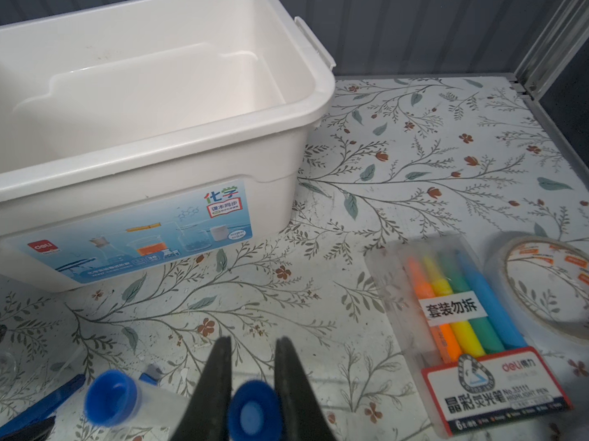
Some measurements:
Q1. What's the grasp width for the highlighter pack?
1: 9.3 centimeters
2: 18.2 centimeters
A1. 1

